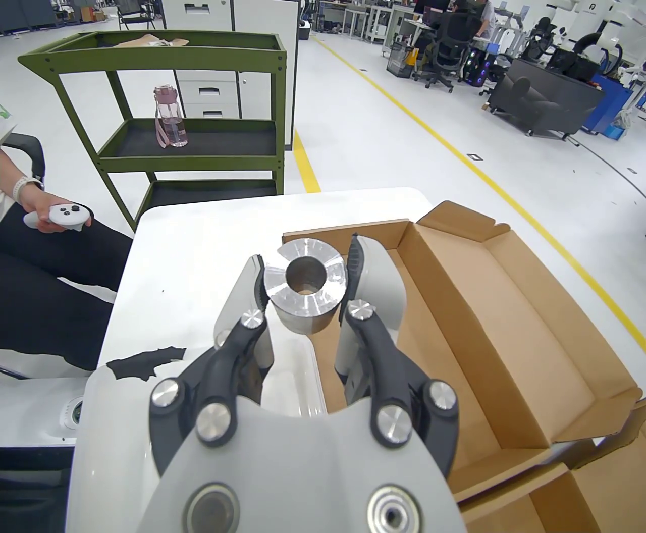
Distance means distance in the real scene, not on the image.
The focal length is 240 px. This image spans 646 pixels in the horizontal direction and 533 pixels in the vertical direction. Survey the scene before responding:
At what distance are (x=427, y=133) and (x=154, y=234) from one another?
2.511 meters

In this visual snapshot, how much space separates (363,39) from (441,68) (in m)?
2.532

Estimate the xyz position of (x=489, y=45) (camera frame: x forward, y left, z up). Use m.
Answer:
(3.283, -2.651, 3.148)

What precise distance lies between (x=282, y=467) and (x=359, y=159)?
1.931m

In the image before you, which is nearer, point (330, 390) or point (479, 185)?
point (330, 390)

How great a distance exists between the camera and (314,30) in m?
4.679

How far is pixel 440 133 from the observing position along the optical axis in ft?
7.378

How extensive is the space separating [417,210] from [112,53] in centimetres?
85.0

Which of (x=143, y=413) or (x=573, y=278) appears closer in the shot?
(x=143, y=413)

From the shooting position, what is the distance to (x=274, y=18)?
1.208 metres

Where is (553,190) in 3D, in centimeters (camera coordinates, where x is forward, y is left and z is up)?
(182.2, -196.7, 53.2)

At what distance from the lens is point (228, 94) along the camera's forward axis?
1.527m

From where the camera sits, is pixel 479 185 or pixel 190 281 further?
pixel 479 185

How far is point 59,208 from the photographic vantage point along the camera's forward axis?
0.457 m

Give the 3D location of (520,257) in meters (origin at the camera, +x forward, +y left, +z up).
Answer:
(0.423, -0.381, -0.004)

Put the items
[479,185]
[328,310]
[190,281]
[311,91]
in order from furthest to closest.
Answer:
[311,91], [479,185], [190,281], [328,310]

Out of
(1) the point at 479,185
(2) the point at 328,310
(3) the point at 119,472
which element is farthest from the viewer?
(1) the point at 479,185

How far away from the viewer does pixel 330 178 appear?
1.601 metres

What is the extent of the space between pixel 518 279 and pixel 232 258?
19.80 inches

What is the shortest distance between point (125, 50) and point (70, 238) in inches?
19.48

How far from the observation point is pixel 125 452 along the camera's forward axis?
230 millimetres

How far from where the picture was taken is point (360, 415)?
0.196ft

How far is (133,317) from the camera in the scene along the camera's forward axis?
0.329 m
